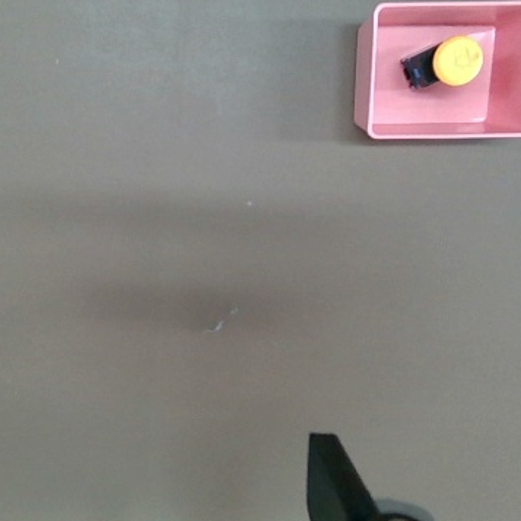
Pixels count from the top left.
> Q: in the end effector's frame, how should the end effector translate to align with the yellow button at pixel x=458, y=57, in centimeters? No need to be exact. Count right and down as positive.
[24, -17]
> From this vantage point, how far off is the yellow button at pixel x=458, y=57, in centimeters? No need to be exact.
45
